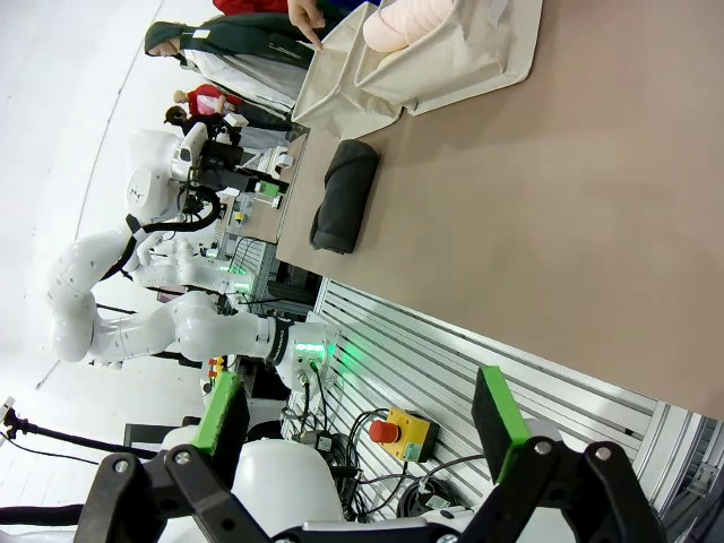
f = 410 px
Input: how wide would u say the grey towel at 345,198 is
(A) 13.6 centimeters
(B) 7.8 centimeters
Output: B
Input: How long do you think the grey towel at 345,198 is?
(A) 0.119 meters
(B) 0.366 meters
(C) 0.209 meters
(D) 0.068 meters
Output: C
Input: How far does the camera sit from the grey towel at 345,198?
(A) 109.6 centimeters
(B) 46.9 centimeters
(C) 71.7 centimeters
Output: C
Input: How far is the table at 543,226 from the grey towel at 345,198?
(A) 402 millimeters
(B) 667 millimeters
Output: A
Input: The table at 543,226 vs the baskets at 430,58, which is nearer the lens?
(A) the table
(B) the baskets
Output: A
